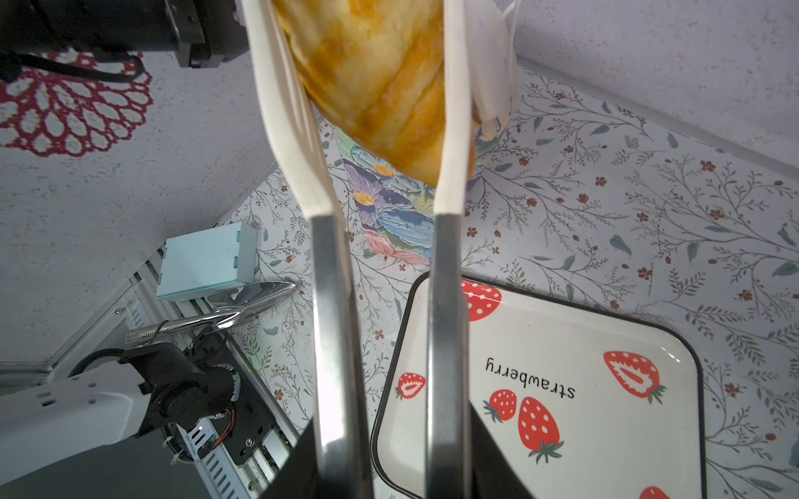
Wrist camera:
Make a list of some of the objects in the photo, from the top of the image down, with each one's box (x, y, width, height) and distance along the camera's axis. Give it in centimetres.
floral container: [334, 114, 176, 151], 31.8 cm
light blue box: [156, 222, 101, 79], 47.6 cm
white strawberry tray: [372, 275, 333, 224], 34.5 cm

